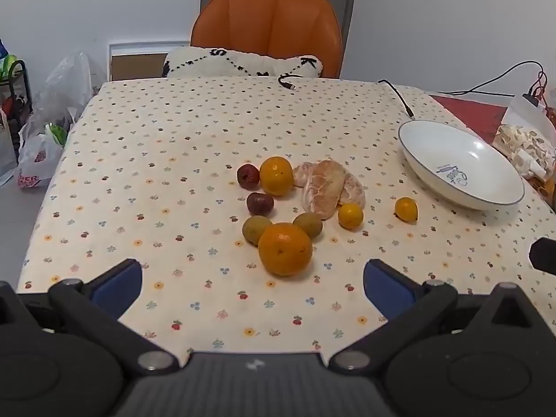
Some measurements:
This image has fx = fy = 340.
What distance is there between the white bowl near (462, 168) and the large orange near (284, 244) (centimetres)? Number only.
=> 35.3
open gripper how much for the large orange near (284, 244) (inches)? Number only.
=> 1.6
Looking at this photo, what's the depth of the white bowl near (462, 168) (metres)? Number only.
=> 0.442
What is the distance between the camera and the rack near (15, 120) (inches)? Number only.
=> 57.2
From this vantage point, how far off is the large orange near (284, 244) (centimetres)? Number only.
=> 25.6
